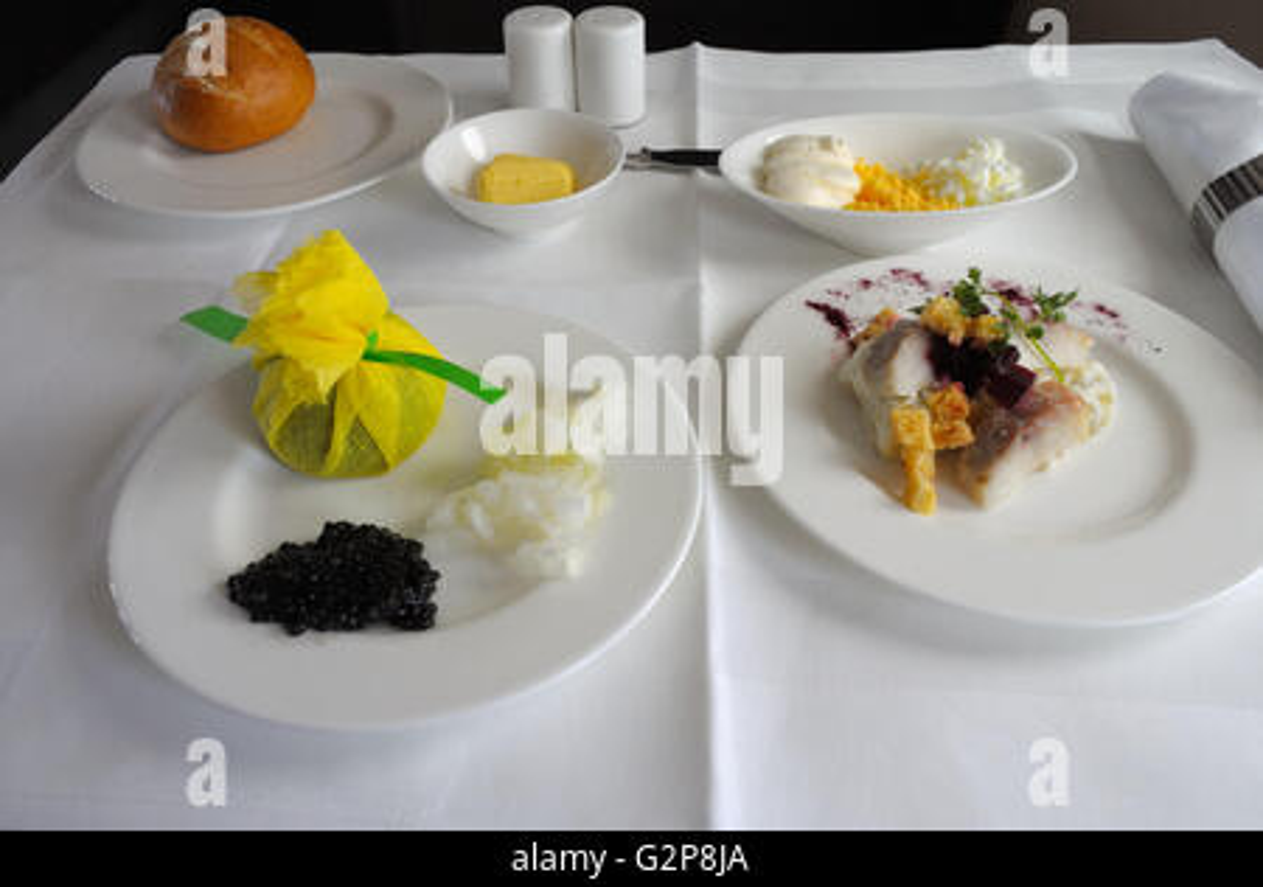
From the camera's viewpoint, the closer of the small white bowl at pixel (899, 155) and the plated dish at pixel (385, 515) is the plated dish.
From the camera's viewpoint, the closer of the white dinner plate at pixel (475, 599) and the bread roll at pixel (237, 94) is the white dinner plate.
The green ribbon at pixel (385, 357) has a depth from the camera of 45.3 centimetres.
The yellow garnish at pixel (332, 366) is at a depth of 43.4 centimetres.
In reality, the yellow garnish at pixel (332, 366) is 6.1 centimetres wide.
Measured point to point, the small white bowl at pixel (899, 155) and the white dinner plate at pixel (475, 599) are 34.7 centimetres apart.
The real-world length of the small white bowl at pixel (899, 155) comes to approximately 16.6 centimetres.
